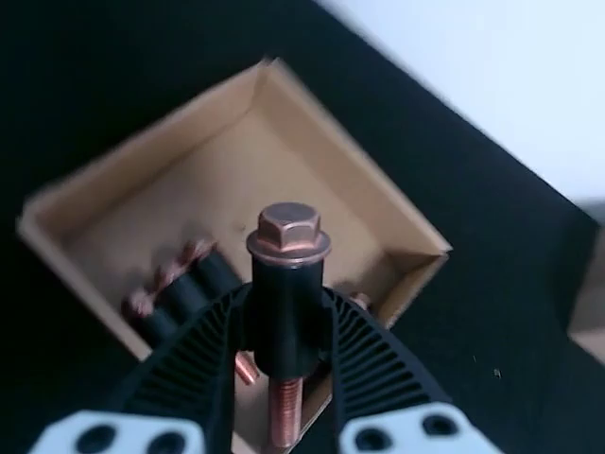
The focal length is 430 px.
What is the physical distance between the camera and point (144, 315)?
0.223 m

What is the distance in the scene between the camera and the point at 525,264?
306mm

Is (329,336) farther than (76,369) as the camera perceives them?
No

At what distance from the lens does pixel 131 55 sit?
0.276 metres

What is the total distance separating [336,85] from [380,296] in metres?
0.155

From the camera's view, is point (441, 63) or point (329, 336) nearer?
point (329, 336)

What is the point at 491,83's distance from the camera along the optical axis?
0.975ft

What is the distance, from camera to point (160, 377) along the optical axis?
89 mm

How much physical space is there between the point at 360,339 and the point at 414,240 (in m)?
0.167

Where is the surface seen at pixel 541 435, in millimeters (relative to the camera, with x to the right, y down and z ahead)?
(150, 132, 264)

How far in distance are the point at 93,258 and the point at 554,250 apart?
0.312m

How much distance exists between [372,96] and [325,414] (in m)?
0.220

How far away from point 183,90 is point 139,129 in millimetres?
41

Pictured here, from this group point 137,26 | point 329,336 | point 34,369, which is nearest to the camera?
point 329,336

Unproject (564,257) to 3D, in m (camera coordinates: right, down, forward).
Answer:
(0.198, 0.028, 0.319)

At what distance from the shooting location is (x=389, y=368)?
0.094 m

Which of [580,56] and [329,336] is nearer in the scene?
[329,336]

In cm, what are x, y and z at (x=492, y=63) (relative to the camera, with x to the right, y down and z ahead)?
(12.9, -10.4, 28.6)

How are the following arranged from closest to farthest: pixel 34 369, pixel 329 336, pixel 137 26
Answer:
pixel 329 336, pixel 34 369, pixel 137 26

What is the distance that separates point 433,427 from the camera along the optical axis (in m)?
0.078

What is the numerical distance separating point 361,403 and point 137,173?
0.636ft

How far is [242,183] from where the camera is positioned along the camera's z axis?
0.268 meters

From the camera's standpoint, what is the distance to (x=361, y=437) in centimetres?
7.5
